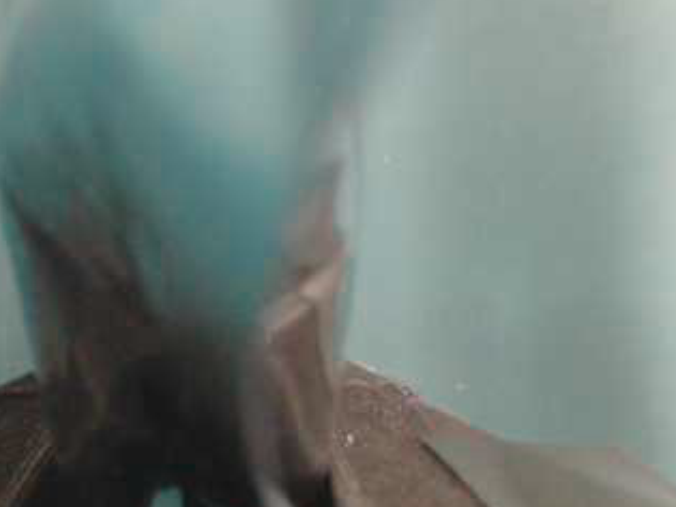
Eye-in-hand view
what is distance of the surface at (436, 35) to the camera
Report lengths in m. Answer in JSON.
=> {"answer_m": 0.207}
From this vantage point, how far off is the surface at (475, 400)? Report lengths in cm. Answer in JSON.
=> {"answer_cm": 17.9}
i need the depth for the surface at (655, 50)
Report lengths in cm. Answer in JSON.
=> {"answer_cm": 20.6}
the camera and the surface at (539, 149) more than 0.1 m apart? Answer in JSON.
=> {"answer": true}
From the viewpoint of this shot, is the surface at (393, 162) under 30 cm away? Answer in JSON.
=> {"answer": true}
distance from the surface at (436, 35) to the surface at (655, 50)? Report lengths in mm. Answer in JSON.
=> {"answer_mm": 32}
